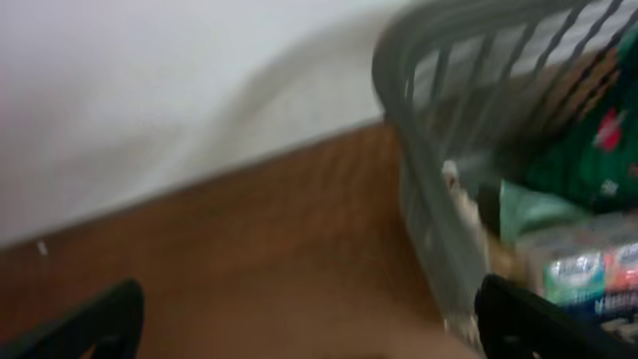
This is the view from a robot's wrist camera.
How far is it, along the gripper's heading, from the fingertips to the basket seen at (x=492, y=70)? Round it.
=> 23 cm.
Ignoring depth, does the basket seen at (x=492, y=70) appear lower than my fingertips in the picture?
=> No.
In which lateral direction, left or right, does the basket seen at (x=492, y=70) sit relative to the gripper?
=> Right.
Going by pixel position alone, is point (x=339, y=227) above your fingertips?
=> Yes.
